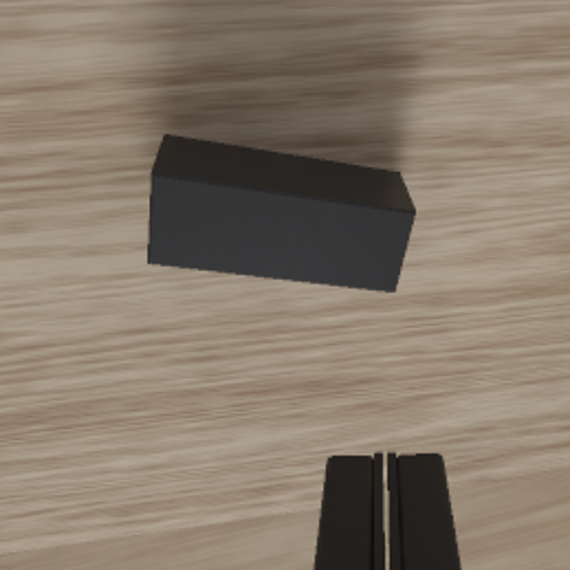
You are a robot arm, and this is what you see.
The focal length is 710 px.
Between point x=34, y=516 and point x=199, y=139, the one closer to the camera is point x=199, y=139.
From the viewpoint, point x=331, y=342 is farther than point x=542, y=84 by approximately 4.8 cm.
Out of the block at pixel x=276, y=216 and point x=491, y=289, closest to the camera is the block at pixel x=276, y=216.
By my estimate, point x=489, y=494 is 30.8 cm from the camera.
From the viewpoint of this photo, point x=282, y=113 is 22.0 cm away.
